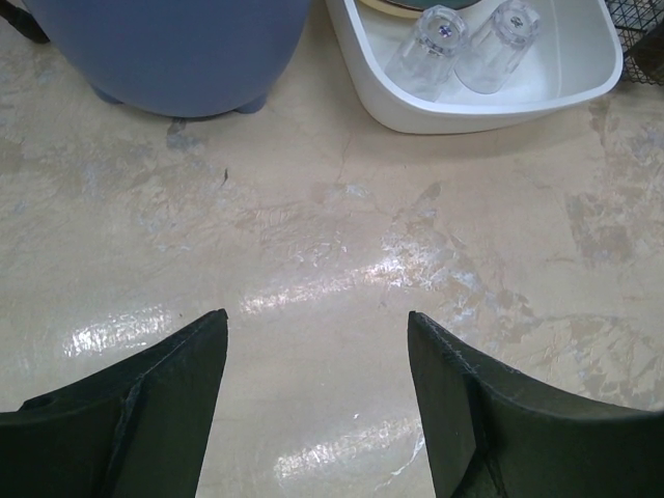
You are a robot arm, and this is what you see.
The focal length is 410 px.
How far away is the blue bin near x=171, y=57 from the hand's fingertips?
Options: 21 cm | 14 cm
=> 21 cm
